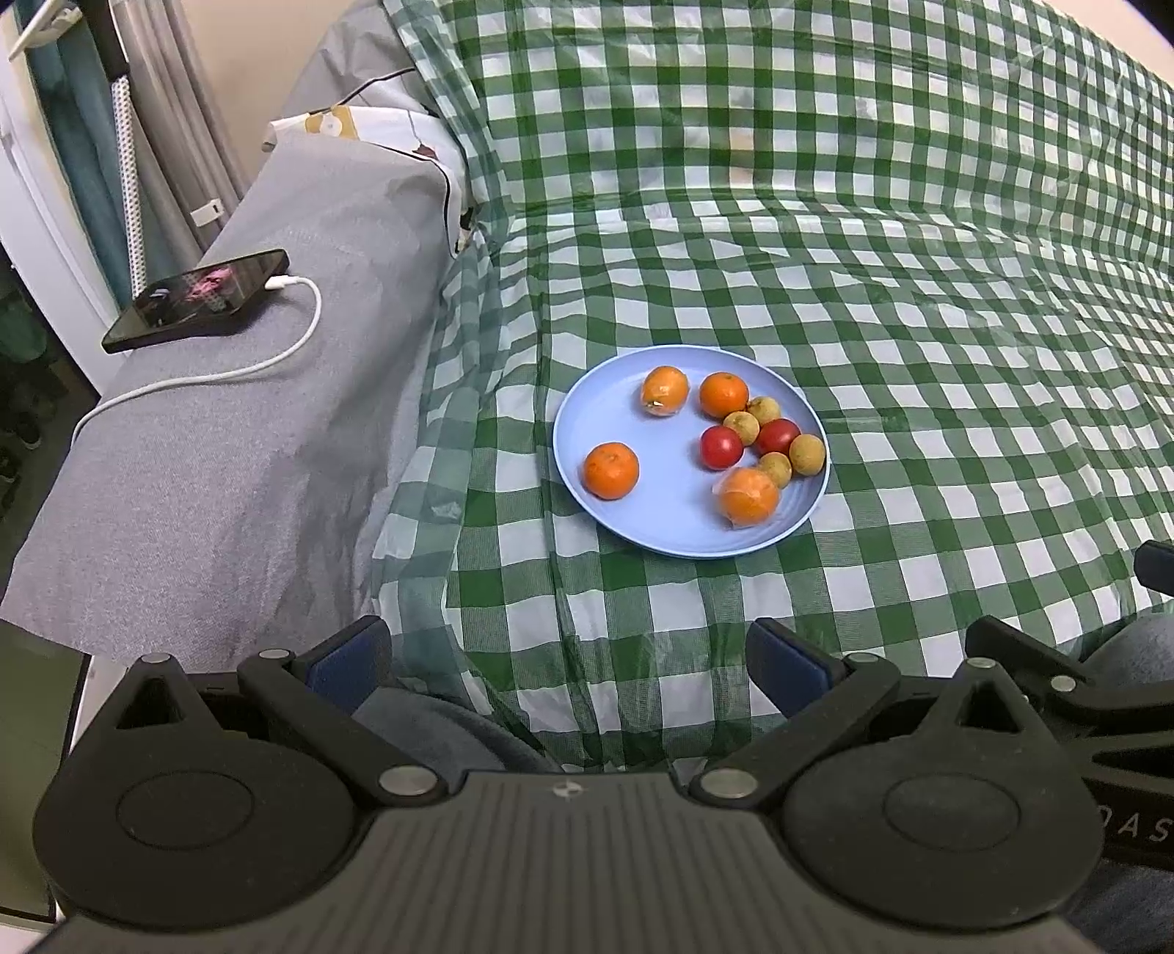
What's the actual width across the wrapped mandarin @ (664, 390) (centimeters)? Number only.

3.4

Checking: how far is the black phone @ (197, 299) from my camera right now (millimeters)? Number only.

284

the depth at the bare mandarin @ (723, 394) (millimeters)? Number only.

390

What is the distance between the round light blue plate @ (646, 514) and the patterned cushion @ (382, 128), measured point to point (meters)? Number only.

0.534

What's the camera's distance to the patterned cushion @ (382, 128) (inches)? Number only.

19.9

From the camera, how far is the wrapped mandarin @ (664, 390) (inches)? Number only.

15.5

